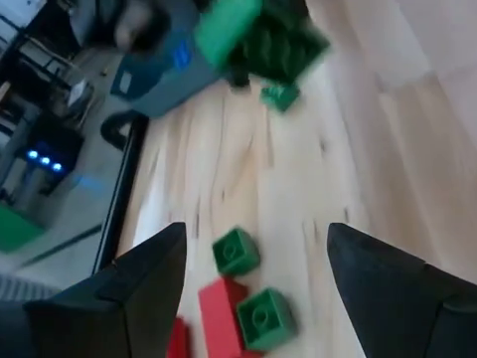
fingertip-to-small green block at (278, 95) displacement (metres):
right: 0.040 / up: 0.025 / forward: 0.259
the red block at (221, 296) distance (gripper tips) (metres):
0.158
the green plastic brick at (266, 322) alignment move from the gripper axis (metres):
right: 0.015 / down: 0.114
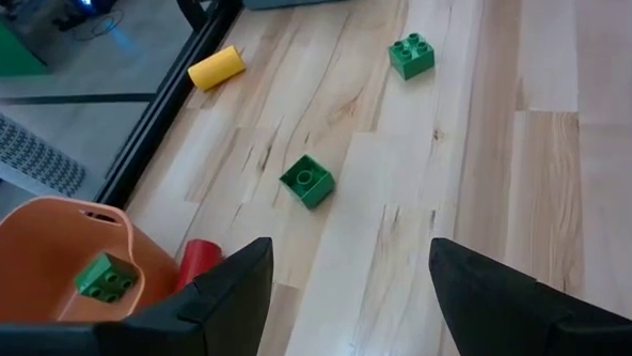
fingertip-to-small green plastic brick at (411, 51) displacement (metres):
right: 0.072 / up: 0.072 / forward: 0.257
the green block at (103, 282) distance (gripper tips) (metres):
0.261
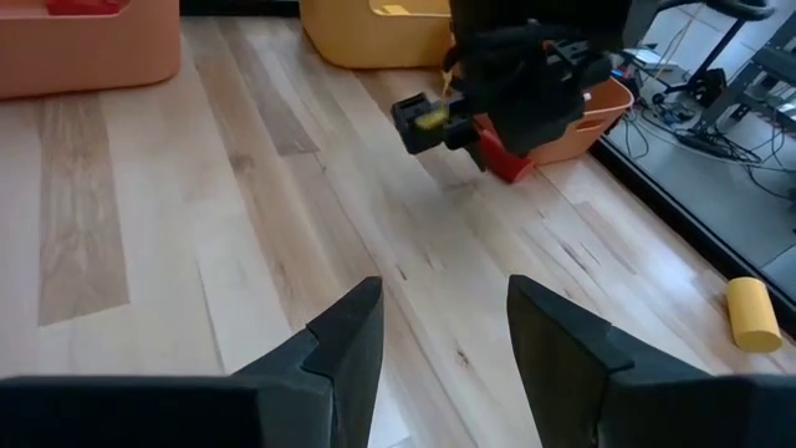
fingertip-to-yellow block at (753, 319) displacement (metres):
right: 0.278 / down: 0.134 / forward: 0.188
